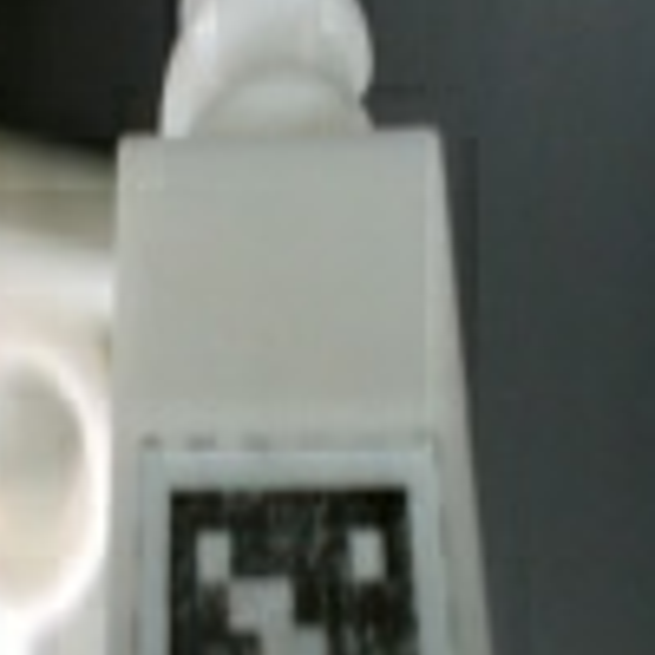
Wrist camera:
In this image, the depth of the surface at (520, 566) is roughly 22 centimetres.
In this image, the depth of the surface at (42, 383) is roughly 18 centimetres.
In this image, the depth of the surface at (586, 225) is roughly 21 centimetres.
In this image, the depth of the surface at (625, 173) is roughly 21 centimetres.
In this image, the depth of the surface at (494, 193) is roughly 20 centimetres.
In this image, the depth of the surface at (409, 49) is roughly 20 centimetres.
